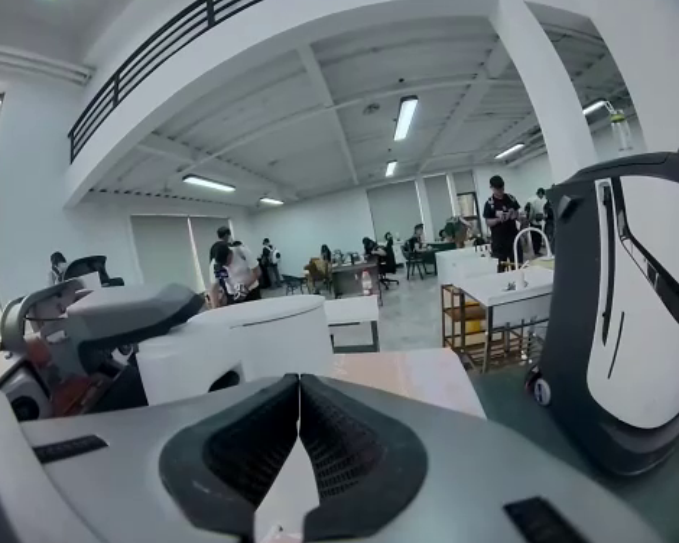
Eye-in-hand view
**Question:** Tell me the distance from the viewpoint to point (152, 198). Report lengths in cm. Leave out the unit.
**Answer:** 326.6

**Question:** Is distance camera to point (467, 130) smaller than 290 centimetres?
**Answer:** no

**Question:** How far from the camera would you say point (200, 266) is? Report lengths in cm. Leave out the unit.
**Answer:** 435.7

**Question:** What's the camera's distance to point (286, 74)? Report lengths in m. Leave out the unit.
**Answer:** 1.652

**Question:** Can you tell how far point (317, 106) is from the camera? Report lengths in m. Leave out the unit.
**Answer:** 2.336

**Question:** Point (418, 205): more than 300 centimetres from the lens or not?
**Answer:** yes

